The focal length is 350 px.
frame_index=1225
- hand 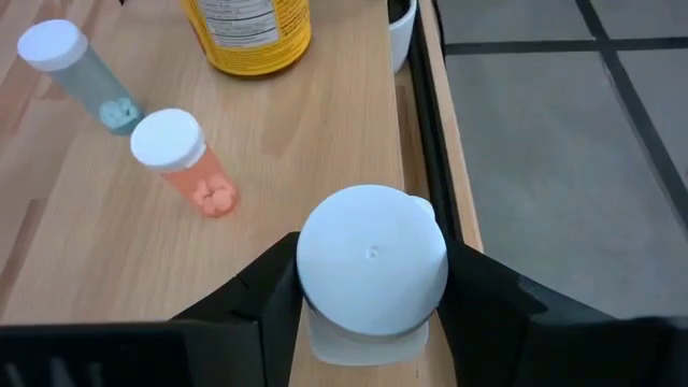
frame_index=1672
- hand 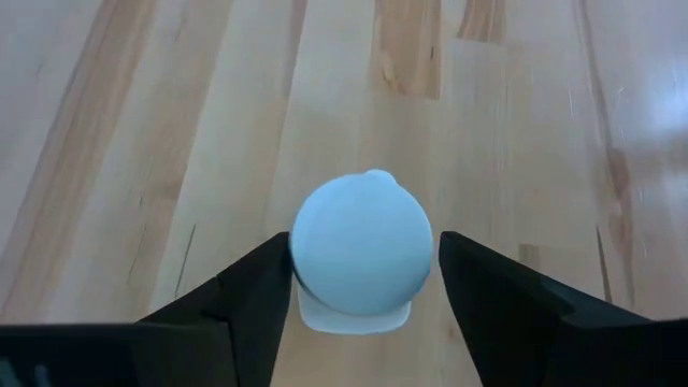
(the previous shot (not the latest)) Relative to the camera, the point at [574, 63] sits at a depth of 61.7 inches.
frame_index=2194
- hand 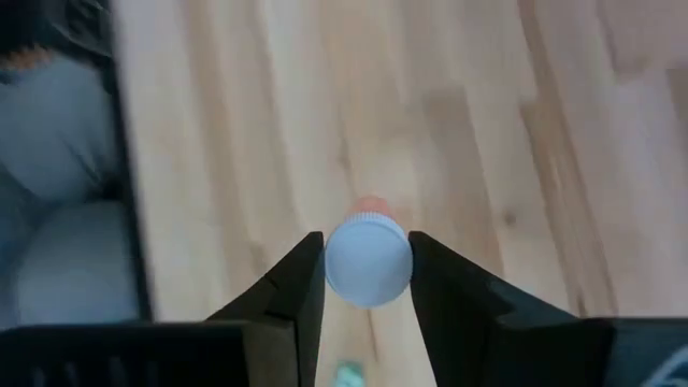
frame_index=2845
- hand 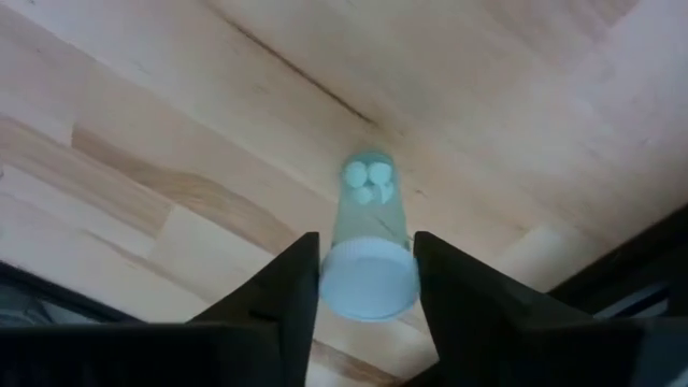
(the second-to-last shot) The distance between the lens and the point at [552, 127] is 8.7 inches.
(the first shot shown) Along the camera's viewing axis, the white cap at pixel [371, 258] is 3.7 inches out.
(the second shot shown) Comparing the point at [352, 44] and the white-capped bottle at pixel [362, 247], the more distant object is the point at [352, 44].
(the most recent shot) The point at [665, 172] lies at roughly 5.2 inches from the camera.
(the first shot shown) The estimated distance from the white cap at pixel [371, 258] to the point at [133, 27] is 10.7 inches.
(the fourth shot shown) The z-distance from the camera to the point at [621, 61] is 4.5 inches.
